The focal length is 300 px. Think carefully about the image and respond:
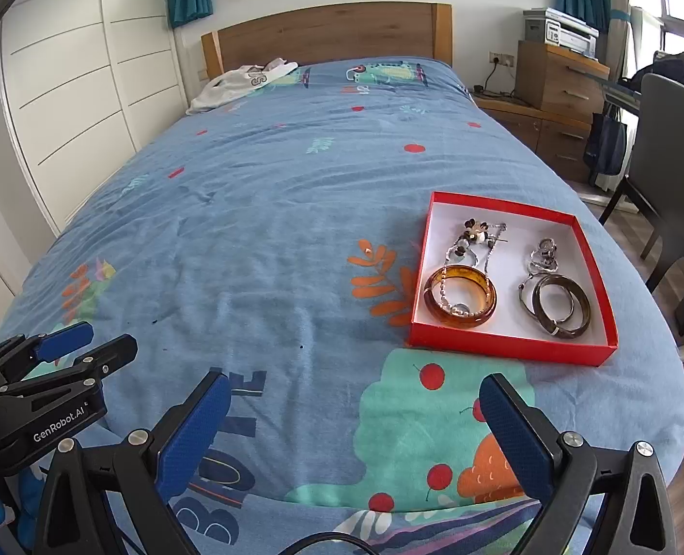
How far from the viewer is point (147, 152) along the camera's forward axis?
35.46 inches

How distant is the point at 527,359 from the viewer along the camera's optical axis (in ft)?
0.726

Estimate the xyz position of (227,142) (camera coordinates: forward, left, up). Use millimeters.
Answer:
(713, 313, 369)

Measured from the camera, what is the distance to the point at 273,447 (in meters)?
0.209

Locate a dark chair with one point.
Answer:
[673,152]

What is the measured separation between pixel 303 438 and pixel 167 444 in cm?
17.3

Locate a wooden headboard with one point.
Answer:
(329, 36)

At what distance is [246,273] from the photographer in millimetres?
340

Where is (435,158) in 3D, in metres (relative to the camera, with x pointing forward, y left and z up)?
(0.513, -0.174, 0.225)

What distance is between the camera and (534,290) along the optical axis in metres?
0.266

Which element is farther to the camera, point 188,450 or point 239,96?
point 239,96

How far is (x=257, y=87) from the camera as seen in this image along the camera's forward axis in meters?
1.247

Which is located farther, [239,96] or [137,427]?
[239,96]

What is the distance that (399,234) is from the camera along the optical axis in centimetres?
35.9

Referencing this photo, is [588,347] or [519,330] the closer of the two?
[588,347]

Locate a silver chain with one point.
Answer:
(489, 258)

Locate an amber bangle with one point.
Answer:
(461, 297)

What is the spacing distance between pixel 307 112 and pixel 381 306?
80.2cm

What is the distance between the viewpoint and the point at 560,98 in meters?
1.112

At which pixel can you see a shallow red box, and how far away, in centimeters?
(508,346), 21.7 centimeters

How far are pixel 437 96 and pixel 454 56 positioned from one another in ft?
2.781

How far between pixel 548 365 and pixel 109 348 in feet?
1.118
